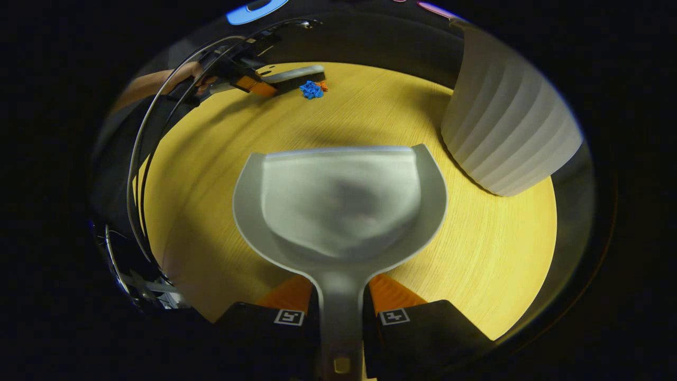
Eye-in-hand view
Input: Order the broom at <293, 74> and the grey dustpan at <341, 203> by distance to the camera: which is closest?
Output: The grey dustpan.
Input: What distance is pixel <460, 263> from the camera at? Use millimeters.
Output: 132 mm.
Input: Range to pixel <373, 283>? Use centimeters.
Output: 10.6 cm.
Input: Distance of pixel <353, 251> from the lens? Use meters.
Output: 0.145 m.
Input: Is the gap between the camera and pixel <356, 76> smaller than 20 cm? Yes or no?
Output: No.
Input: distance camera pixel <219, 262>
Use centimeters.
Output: 14.7 cm.
